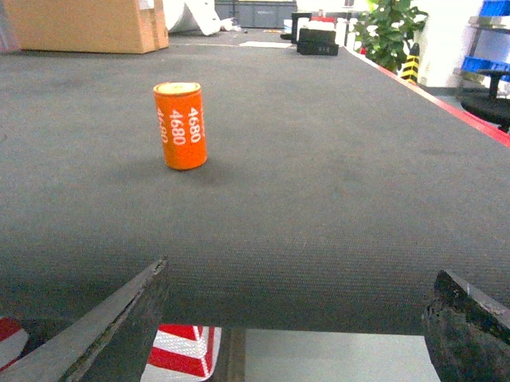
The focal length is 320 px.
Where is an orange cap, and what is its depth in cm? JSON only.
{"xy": [181, 124], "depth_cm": 31.2}
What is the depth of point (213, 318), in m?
0.247
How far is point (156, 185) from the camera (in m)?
0.312
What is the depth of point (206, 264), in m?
0.239
